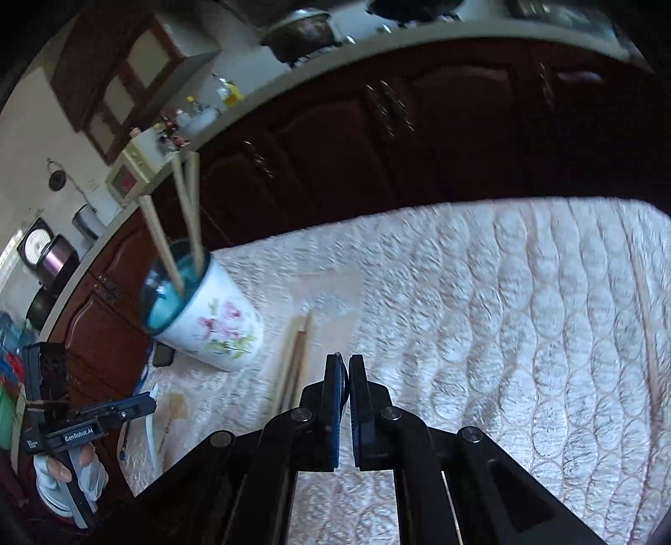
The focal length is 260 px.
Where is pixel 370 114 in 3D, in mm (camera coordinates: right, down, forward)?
(81, -461, 527)

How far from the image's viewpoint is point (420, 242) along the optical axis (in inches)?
9.15

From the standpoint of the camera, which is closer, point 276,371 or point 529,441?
point 529,441

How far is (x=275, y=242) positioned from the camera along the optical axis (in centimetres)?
33.0

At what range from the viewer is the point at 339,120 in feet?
1.834

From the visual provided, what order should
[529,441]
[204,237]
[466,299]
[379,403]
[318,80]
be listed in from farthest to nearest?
1. [204,237]
2. [318,80]
3. [466,299]
4. [529,441]
5. [379,403]

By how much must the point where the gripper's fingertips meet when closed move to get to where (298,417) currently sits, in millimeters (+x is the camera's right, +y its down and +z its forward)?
(-14, 2, -52)

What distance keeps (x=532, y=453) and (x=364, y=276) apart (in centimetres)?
22.2

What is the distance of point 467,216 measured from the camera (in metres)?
0.213

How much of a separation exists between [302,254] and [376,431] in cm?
25.1

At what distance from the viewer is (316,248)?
0.293 m

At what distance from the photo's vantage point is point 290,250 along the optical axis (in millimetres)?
312

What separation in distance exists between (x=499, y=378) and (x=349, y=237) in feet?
0.662

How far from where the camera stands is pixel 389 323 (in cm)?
23.5

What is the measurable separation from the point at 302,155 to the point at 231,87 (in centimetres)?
62.6

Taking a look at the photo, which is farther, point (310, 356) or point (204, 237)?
point (204, 237)

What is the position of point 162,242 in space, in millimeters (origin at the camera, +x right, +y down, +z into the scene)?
(-220, -70, 264)

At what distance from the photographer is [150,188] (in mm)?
852

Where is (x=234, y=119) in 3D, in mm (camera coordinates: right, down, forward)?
(-301, -515, 572)

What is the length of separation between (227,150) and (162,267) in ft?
2.001

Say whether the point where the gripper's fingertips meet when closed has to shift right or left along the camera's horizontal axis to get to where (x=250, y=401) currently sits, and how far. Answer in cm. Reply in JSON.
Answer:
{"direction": "left", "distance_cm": 9.5}

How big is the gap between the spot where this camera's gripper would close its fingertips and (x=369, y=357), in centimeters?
10.3

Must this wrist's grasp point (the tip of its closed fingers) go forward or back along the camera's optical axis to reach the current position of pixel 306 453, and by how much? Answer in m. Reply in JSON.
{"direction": "back", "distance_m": 0.061}

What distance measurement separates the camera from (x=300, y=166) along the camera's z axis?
2.295 feet

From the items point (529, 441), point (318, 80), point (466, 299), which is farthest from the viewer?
point (318, 80)

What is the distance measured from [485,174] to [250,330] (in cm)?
69.0
